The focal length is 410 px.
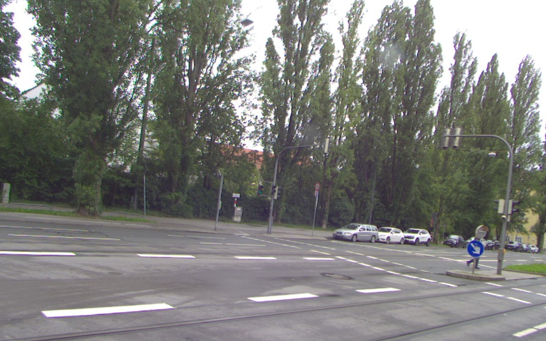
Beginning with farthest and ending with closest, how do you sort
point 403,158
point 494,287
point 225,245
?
1. point 403,158
2. point 225,245
3. point 494,287

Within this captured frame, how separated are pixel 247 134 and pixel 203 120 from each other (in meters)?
4.40

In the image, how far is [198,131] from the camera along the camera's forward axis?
37.3 meters

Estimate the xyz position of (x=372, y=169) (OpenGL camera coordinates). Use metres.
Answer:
(11.49, 0.05, -47.40)

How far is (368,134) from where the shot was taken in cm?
4561

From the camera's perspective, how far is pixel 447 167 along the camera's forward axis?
144 feet

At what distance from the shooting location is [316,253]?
15635mm

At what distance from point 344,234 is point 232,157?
1118 cm

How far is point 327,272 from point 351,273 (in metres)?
0.86

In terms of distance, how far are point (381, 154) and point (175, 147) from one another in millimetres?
24983

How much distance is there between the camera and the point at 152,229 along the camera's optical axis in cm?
2021

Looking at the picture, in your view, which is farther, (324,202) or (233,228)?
(324,202)

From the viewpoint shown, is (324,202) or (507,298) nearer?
(507,298)

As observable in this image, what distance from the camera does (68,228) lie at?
15350 millimetres

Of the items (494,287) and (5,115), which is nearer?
(494,287)

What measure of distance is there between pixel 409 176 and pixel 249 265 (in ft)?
143

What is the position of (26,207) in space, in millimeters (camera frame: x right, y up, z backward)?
(-12030, -1791, -20307)

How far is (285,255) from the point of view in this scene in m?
13.9

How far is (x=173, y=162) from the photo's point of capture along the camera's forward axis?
102 feet

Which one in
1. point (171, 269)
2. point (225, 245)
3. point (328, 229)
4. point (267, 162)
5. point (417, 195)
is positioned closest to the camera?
point (171, 269)

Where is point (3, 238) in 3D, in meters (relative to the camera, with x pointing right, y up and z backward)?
(-6.60, -1.62, -10.15)

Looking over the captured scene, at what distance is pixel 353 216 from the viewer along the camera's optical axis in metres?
44.6

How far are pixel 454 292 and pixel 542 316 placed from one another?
2.16m
